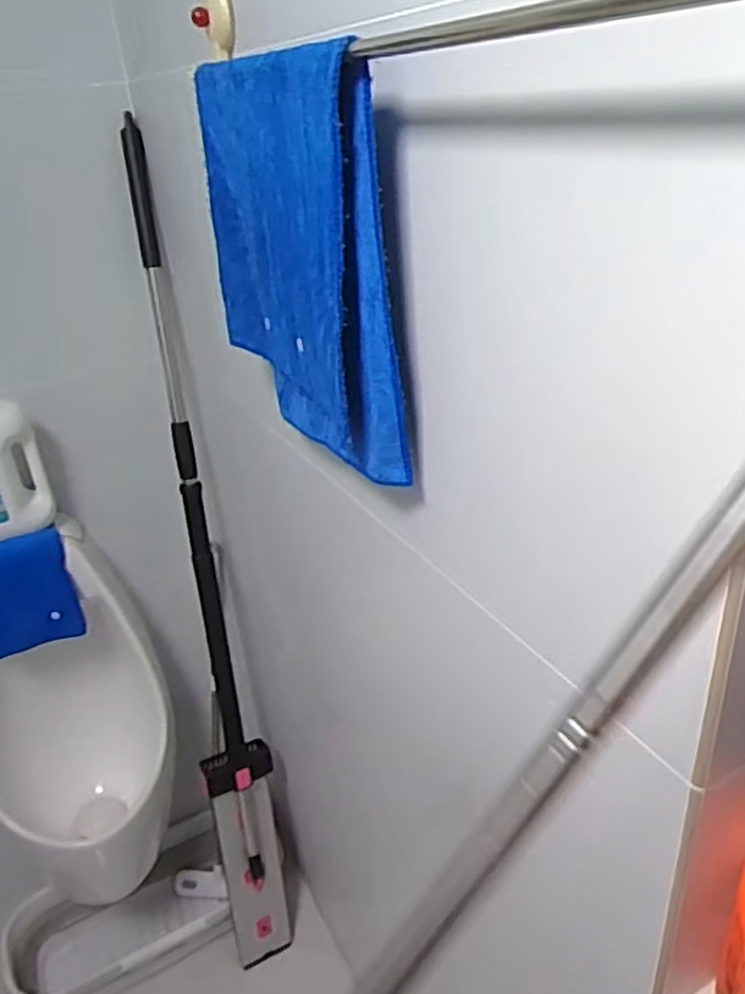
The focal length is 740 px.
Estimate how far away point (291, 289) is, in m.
0.556
